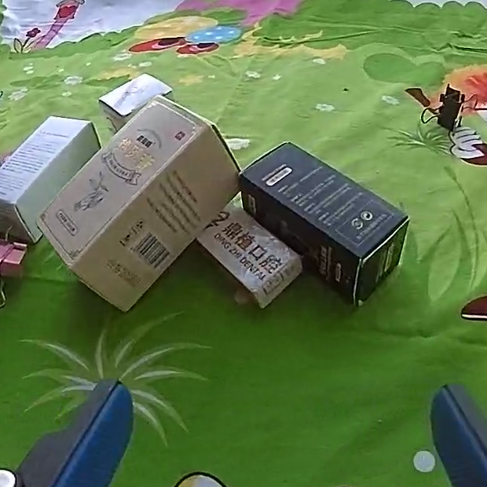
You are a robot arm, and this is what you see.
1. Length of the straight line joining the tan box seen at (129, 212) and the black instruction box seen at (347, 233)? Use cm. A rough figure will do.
10cm
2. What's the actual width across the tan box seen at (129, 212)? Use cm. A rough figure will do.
9cm
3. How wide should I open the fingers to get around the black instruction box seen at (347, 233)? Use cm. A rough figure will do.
4cm
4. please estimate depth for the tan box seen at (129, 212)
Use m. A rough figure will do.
0.21m
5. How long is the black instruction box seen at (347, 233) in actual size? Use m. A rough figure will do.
0.09m
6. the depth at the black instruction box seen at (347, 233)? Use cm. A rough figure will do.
22cm
